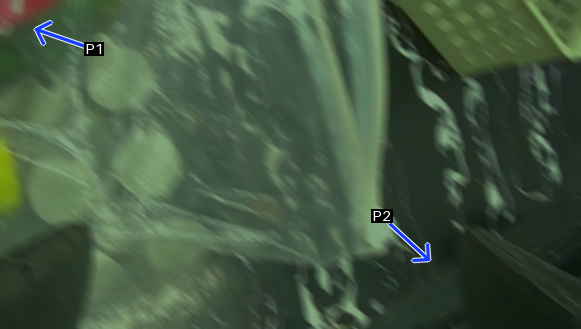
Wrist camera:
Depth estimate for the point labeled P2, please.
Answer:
About 39.4cm.
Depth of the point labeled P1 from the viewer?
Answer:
About 19.2cm from the camera.
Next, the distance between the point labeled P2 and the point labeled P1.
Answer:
About 28.1cm, straight-line.
